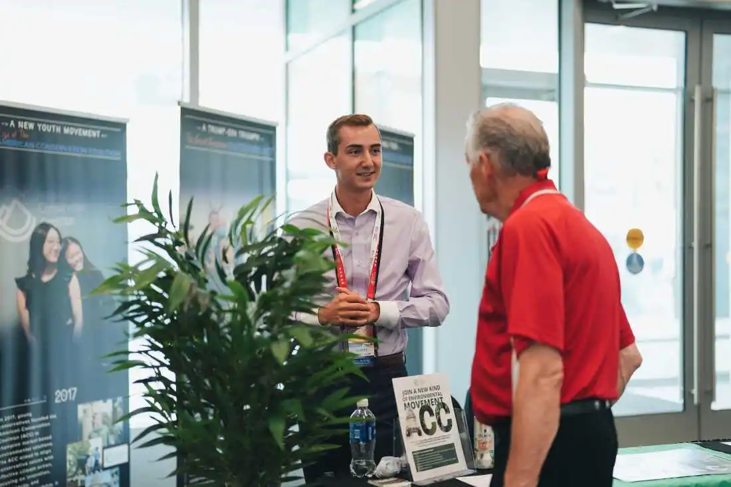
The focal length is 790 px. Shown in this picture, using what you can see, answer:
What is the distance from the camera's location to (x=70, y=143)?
3.35 metres

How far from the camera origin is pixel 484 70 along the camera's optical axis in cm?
552

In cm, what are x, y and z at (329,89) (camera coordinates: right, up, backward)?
(-30, 129, -667)

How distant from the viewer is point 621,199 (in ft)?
19.1

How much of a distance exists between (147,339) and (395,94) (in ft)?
13.7

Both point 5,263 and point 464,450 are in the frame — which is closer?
point 464,450

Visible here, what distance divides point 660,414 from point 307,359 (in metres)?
4.79

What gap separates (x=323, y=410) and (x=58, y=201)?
6.58 feet

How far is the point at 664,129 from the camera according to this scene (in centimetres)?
591

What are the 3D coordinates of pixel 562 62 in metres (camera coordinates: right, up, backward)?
(1.42, 1.31, -5.73)

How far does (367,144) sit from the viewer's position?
288 centimetres

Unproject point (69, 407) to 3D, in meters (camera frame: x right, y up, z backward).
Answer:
(-1.22, -0.68, -3.27)

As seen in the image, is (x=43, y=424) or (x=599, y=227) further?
(x=599, y=227)

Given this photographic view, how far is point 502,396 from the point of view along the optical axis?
5.59ft

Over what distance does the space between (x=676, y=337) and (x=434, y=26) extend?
9.48 feet

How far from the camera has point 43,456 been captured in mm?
3143

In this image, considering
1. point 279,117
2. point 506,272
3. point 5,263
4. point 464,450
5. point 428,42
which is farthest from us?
point 279,117

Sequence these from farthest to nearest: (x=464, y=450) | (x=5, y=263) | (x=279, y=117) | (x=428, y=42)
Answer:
(x=279, y=117), (x=428, y=42), (x=5, y=263), (x=464, y=450)

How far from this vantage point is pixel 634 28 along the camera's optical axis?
584cm

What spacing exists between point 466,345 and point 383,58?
87.1 inches

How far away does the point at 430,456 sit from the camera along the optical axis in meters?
2.26

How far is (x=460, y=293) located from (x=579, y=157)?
1.34 metres
